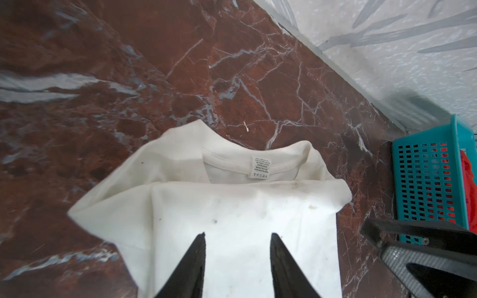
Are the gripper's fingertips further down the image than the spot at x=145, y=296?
No.
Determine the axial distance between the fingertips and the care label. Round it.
Close to 11 cm.
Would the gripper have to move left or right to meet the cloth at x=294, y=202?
The answer is right.
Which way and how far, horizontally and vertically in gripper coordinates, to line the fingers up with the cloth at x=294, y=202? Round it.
Move 6 cm right and 3 cm down.
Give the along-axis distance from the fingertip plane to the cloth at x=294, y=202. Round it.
Estimated 6 cm.
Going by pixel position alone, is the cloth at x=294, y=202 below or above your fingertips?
The cloth at x=294, y=202 appears above the fingertips in the photo.
